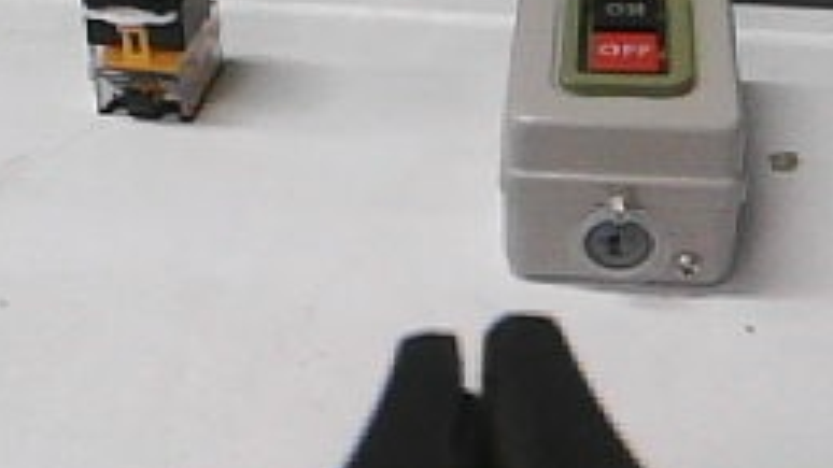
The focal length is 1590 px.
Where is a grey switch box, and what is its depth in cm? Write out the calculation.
Pixel: (621, 108)
Opposite edges: (505, 109), (740, 109)
Size in the image = 740 - 505 = 235 px
Physical size ≈ 5.6 cm
Distance = focal length × physical size / size in the image = 1590 × 5.6 / 235 = 37.9 cm
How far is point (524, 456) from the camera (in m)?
0.091
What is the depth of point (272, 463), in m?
0.345
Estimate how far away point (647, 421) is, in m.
0.355
